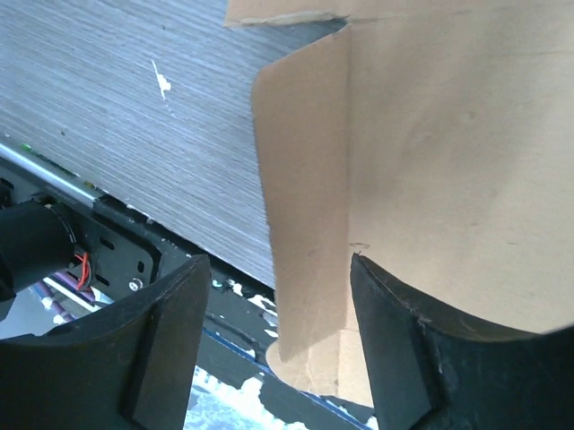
Operator: Tell me the distance from the viewpoint to point (225, 234). Use inches.
Robot: 9.7 in
Operator: Looking at this photo, would you say point (111, 70) is nearer to the camera than point (424, 352)? Write 1 for yes and 0 for no.
Robot: 0
Operator: Find which of point (426, 336) and point (96, 138) lies farther from the camera.
Robot: point (96, 138)
Operator: Could you estimate how far point (51, 120) is from the camera, in inches?
Robot: 10.5 in
Operator: What's the z-distance of point (566, 139) from the camera, in inches?
Robot: 6.2 in
